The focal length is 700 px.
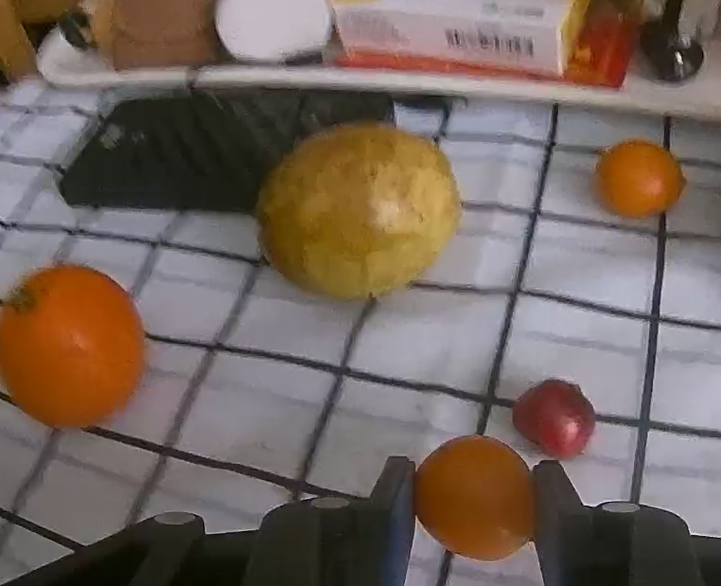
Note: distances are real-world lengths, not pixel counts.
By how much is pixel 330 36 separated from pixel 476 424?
200mm

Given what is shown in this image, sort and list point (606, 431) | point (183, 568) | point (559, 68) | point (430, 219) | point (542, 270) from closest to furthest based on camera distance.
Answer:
point (183, 568) → point (606, 431) → point (430, 219) → point (542, 270) → point (559, 68)

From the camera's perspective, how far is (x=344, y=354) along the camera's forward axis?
0.225 metres

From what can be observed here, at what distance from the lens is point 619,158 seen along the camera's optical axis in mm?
232

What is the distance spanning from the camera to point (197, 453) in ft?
0.692

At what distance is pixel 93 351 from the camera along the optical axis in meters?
0.201

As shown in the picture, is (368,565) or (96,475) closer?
(368,565)

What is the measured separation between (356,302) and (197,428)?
0.067m

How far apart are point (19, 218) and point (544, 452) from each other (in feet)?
0.833

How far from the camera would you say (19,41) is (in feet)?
2.415

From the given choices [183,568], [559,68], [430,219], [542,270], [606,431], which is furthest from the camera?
[559,68]

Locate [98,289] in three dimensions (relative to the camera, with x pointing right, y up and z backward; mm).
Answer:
(-81, 1, -209)

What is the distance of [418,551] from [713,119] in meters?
0.197

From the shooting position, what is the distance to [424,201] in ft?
0.686

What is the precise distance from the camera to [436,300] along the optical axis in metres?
0.232

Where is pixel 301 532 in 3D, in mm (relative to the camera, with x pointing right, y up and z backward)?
(-8, -31, -88)

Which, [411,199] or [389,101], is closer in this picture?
[411,199]

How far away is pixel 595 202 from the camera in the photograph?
24.7 centimetres

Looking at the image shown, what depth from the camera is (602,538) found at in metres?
0.090

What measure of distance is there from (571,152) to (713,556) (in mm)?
208

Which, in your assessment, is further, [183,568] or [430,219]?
[430,219]

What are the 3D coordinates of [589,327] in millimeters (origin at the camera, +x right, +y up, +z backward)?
(71, -11, -214)

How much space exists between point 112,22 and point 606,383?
28.0cm
